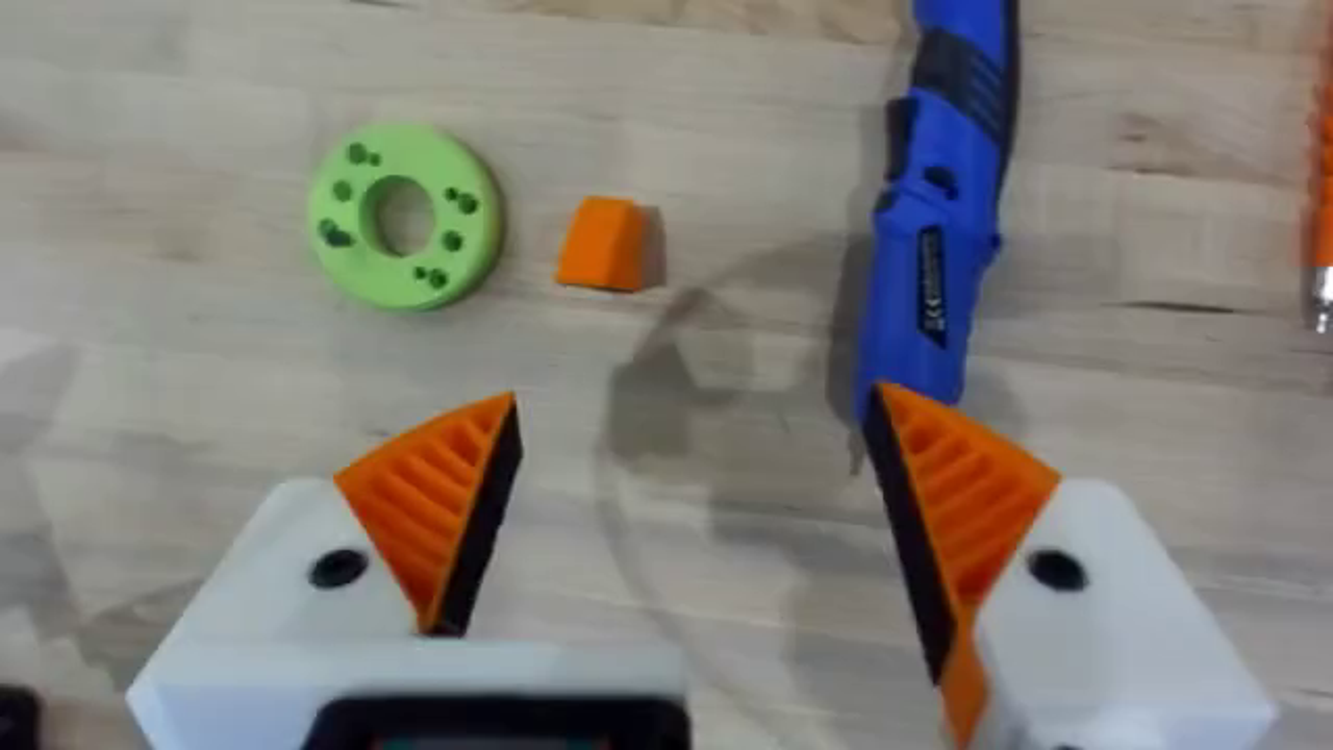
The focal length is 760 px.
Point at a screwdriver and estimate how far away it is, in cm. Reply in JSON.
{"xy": [942, 209], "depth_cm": 31.7}
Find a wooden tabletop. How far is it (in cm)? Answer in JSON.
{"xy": [169, 396], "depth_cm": 39.5}
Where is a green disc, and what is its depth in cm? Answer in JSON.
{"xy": [400, 215], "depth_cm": 37.6}
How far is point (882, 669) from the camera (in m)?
0.38
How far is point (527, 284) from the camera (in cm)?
37.6
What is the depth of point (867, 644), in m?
0.38
